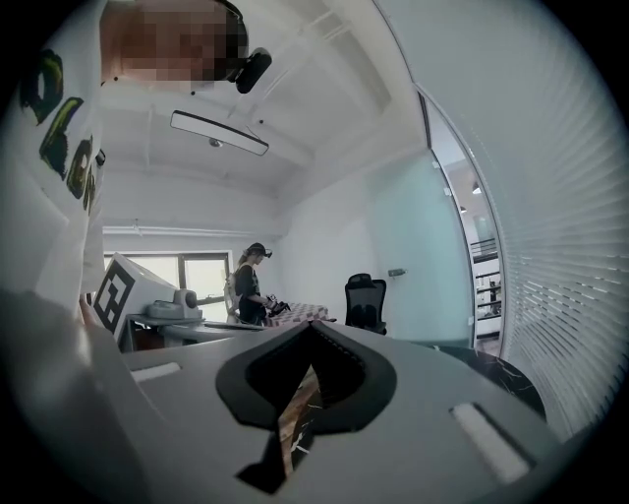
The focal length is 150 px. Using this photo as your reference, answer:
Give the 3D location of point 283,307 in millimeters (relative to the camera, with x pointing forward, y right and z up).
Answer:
(1716, -375, -726)

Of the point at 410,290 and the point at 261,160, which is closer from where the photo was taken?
the point at 410,290

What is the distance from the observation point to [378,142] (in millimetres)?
1855

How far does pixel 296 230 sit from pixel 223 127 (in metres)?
2.065

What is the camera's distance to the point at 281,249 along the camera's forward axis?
319.5cm

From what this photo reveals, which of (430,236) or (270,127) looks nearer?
(430,236)

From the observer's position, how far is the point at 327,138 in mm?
2427

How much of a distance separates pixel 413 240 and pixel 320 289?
1.578 m

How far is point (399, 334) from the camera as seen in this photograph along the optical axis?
1.549m

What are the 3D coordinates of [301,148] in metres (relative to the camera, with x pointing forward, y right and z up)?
(2.531, -0.250, 1.927)

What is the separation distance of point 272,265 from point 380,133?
10.514 feet

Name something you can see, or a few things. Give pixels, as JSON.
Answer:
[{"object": "person", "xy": [250, 286]}]

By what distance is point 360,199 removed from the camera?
203.1 cm

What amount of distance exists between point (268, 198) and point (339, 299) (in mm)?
2653

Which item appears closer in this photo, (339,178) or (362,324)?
(362,324)

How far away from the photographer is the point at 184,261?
2207 mm

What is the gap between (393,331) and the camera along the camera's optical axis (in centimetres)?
160.2

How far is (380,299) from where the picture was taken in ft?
4.852
